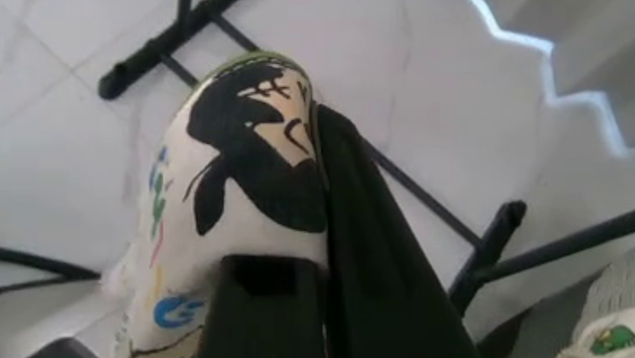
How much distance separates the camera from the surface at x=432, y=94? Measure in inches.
48.0 inches.
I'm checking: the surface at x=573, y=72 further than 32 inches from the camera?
Yes.
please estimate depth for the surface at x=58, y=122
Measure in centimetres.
95.2 centimetres.
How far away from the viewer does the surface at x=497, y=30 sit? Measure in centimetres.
133.6 centimetres.
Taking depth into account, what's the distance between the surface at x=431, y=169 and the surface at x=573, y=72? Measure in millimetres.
434 millimetres.
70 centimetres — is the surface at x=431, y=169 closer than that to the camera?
No.
